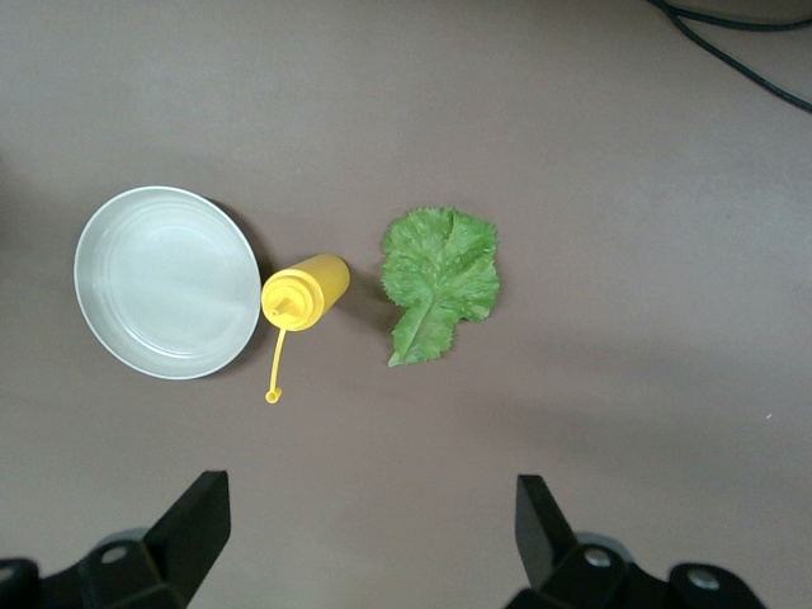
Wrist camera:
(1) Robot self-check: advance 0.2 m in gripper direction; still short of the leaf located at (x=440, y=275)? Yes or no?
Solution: Yes
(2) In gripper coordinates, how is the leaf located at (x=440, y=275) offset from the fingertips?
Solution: Go 45 mm to the right, 52 mm up and 325 mm forward.
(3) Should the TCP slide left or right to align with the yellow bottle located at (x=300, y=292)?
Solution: Left, judging by the image.
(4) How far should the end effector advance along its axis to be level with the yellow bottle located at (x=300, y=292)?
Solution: Close to 200 mm.
